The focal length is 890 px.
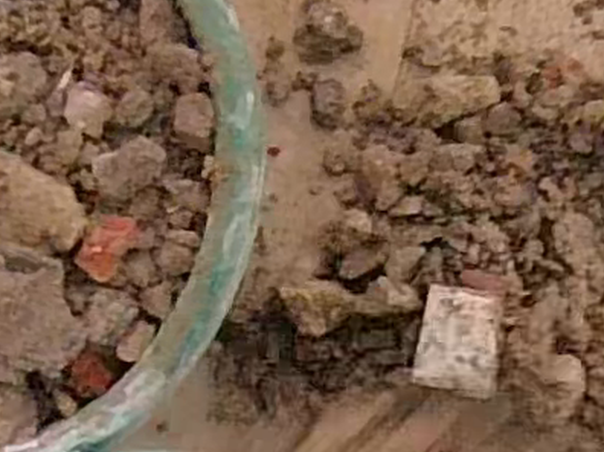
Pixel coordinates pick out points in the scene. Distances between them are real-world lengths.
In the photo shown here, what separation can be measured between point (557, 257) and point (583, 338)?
0.043 meters

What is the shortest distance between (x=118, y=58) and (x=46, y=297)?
0.322ft

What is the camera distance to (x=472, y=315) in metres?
0.429

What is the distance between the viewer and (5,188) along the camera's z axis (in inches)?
12.53

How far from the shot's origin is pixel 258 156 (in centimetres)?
33.9

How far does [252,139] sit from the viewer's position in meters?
0.338

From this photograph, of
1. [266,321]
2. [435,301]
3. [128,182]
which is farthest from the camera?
[266,321]

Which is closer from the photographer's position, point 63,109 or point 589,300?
point 63,109

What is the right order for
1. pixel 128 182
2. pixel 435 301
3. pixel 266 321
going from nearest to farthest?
pixel 128 182 < pixel 435 301 < pixel 266 321

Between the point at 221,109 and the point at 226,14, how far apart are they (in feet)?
0.128

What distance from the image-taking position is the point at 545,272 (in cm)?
45.9

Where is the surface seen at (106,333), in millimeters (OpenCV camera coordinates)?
(-73, 40, 334)

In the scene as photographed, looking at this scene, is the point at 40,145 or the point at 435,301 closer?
the point at 40,145

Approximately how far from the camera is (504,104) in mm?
470

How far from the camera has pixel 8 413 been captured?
13.20 inches

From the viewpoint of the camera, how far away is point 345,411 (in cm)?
47.6

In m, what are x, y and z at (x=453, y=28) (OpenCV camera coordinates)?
(0.087, -0.112, 0.510)

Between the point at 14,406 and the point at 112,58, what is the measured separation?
0.455 feet

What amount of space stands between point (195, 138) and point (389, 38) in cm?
21.1

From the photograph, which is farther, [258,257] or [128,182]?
[258,257]

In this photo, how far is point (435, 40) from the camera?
511mm

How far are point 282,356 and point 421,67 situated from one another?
0.181m

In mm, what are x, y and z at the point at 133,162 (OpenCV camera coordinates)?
(-62, -23, 332)
